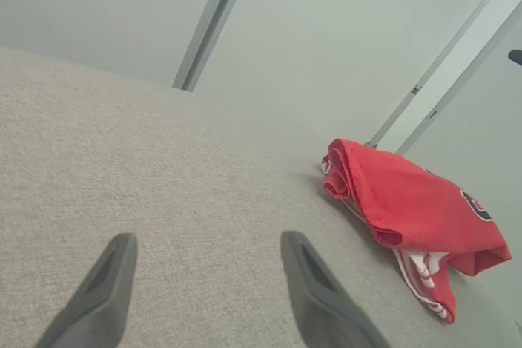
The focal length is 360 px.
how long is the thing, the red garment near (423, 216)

8.4 in.

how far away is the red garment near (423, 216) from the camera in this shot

13.7 in.

